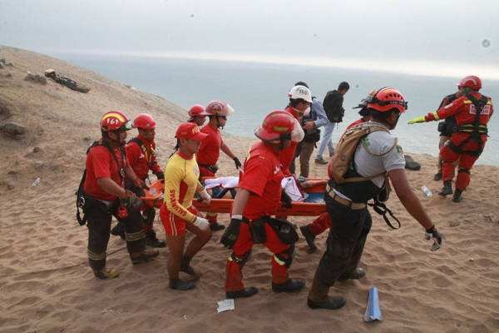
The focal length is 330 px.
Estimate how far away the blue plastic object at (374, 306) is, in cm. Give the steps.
Edge pixels: (371, 287), (375, 321)
Real size ≈ 36.6 cm
Size in the image = √((375 - 371)² + (321 - 287)²) = 34 px
Distance = focal length × real size / size in the image = 330 × 36.6 / 34 = 355.2 cm
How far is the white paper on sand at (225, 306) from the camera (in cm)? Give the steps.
Edge pixels: (216, 307), (234, 303)
Real size ≈ 20.1 cm
Size in the image = √((234 - 216)² + (307 - 303)²) = 18 px
Distance = focal length × real size / size in the image = 330 × 20.1 / 18 = 368.5 cm
